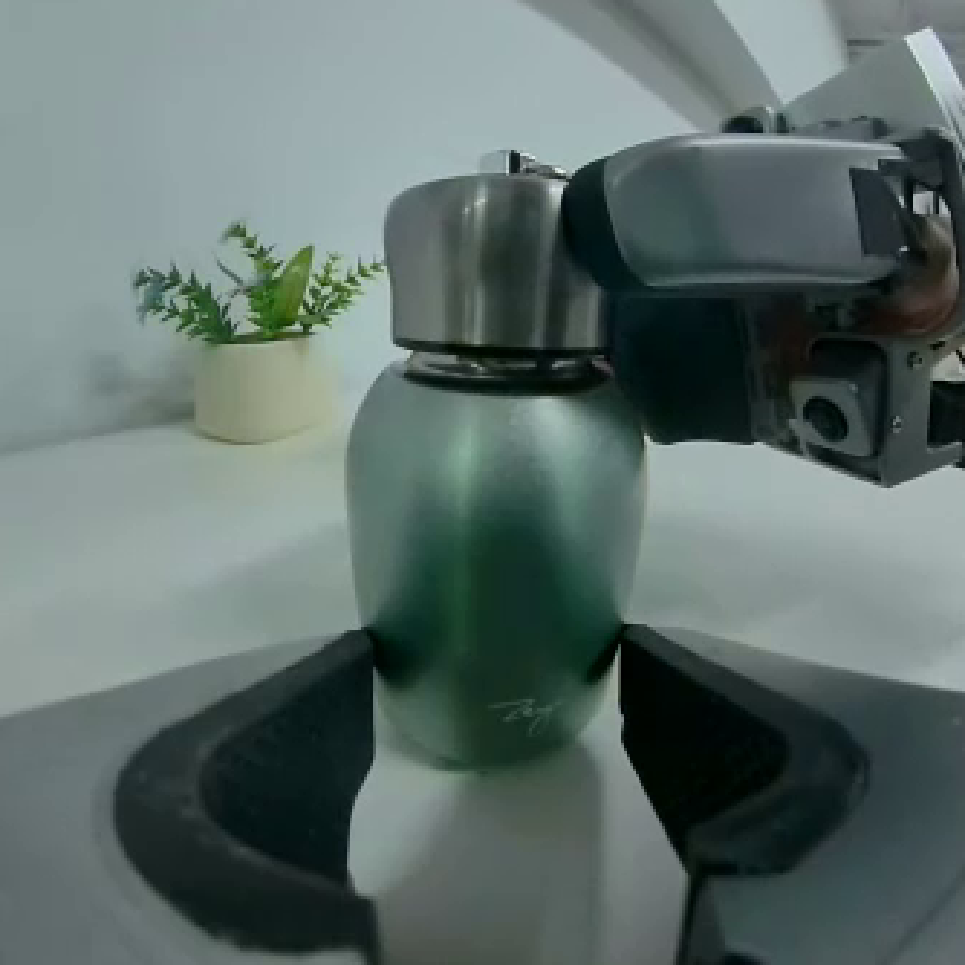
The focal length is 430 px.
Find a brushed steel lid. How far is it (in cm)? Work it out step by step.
Pixel: (483, 273)
Endpoints: (495, 174), (495, 353)
Apparent size = 353 - 174 = 179 px
Physical size ~ 3.0 cm
Distance = focal length * physical size / apparent size = 430 * 3.0 / 179 = 7.2 cm
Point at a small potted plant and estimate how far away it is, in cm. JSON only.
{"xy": [258, 385], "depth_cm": 32.0}
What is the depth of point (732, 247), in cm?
6.5
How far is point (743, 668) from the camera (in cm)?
6.1
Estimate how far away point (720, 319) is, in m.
0.151
